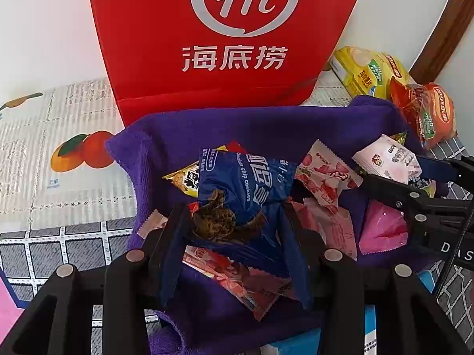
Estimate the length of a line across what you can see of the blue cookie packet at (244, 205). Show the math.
True span ≈ 5.3 cm
Opposite edges: (238, 261), (251, 154)
Span in pixels = √((251 − 238)² + (261 − 154)²) = 108 px
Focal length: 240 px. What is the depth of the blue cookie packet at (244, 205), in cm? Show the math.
Depth = focal length × true span ÷ span in pixels = 240 × 5.3 ÷ 108 = 11.8 cm
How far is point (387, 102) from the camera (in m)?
0.287
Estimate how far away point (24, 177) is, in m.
0.195
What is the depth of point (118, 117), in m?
0.264
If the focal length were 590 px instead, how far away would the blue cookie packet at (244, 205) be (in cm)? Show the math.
Depth = focal length × true span ÷ span in pixels = 590 × 5.3 ÷ 108 = 29.0 cm
